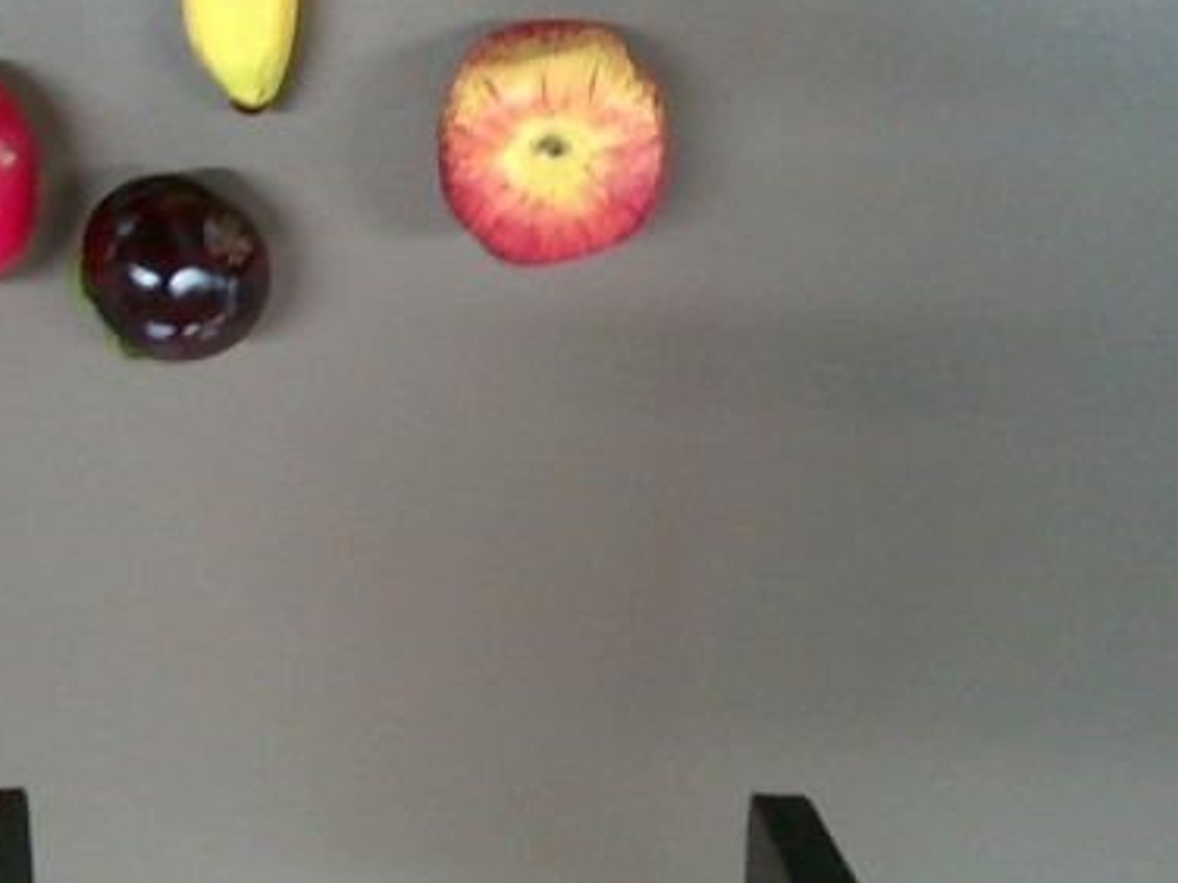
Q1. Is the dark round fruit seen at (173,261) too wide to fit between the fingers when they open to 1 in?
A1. Yes.

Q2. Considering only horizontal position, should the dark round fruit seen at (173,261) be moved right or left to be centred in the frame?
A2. right

